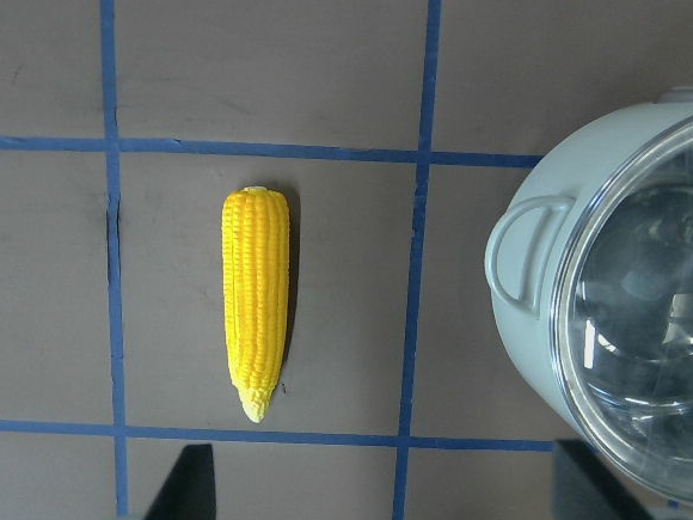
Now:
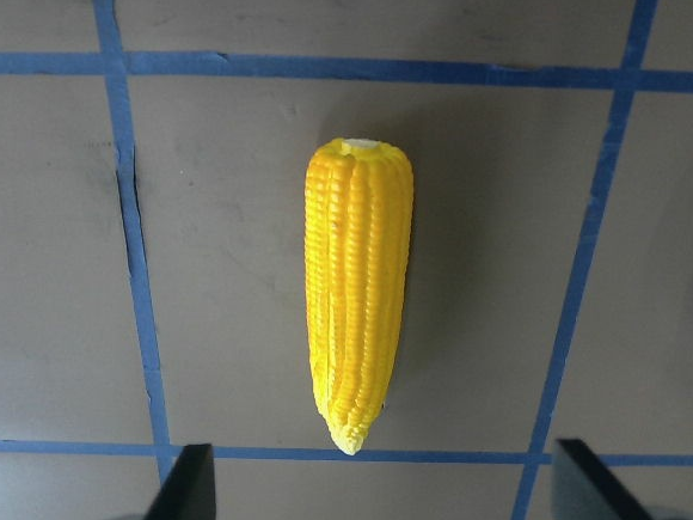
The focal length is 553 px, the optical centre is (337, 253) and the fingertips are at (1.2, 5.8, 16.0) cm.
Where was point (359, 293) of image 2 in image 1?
[252, 279]
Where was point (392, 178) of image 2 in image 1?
[271, 204]
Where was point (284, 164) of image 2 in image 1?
[214, 208]
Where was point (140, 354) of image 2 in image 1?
[109, 346]
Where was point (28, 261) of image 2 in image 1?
[40, 273]
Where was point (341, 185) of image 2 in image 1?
[239, 208]
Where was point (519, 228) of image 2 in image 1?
[368, 253]
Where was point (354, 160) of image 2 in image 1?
[247, 194]
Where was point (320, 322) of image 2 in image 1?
[230, 304]
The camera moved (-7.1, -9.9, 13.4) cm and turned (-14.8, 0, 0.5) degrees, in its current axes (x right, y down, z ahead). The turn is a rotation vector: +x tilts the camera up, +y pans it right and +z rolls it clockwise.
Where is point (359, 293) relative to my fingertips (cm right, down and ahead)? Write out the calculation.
In image 1: (252, 279)
Lens distortion: small
With the camera's turn undone = (252, 279) rotated by (14.8, 0, -0.5) degrees = (250, 135)
Disparity in y = 135 − 293 = -158 px
Pixels from centre = 135 − 253 = -118 px
Depth = (focal length × move down − pixels from centre × move ahead) ÷ disparity = (553 × (-9.9) − (-118) × 13.4) ÷ (-158) = (-5474.7 − (-1581.2)) ÷ (-158) = -3893.5 ÷ (-158) = 24.6 cm
Right of the camera = (x − centre x) × depth ÷ focal length = (359 − 337) × 24.6 ÷ 553 = 1.0 cm
Down from the camera = (y − centre y) × depth ÷ focal length = (293 − 253) × 24.6 ÷ 553 = 1.8 cm
Offset = (right, down, depth) − fingertips = (1.0, 1.8, 24.6) − (1.2, 5.8, 16.0) = (-0.2, -4.0, 8.6) cm
Would the fingertips close on that exact spot? no
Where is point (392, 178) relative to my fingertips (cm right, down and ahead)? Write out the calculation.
In image 1: (271, 204)
Lens distortion: small
With the camera's turn undone = (271, 204) rotated by (14.8, 0, -0.5) degrees = (266, 54)
Disparity in x = 266 − 392 = -126 px
Pixels from centre = 266 − 337 = -71 px
Depth = (focal length × move right − pixels from centre × move ahead) ÷ disparity = (553 × (-7.1) − (-71) × 13.4) ÷ (-126) = (-3926.3 − (-951.4)) ÷ (-126) = -2974.9 ÷ (-126) = 23.6 cm
Right of the camera = (x − centre x) × depth ÷ focal length = (392 − 337) × 23.6 ÷ 553 = 2.3 cm
Down from the camera = (y − centre y) × depth ÷ focal length = (178 − 253) × 23.6 ÷ 553 = -3.2 cm
Offset = (right, down, depth) − fingertips = (2.3, -3.2, 23.6) − (1.2, 5.8, 16.0) = (1.1, -9.0, 7.6) cm
Would the fingertips close on that exact spot? no
